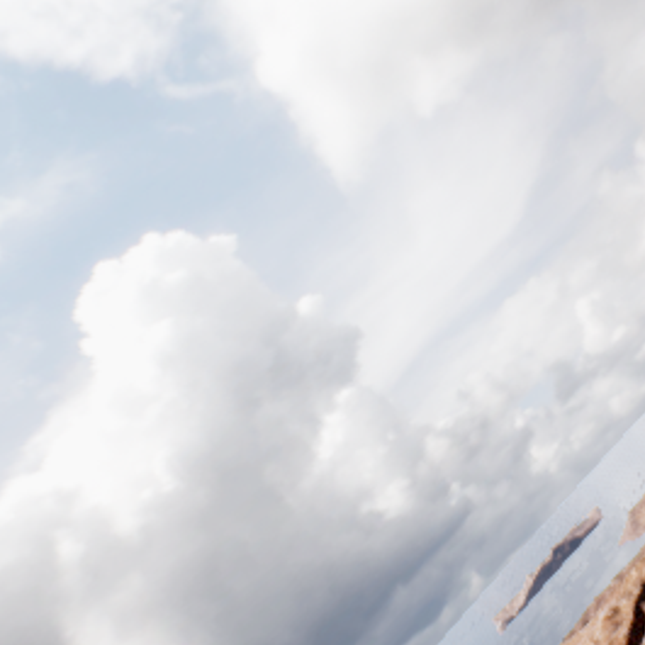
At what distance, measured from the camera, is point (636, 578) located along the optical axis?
7324 centimetres

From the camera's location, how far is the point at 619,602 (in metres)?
71.7

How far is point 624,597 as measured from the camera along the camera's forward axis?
71661mm

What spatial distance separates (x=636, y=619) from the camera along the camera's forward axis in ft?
217
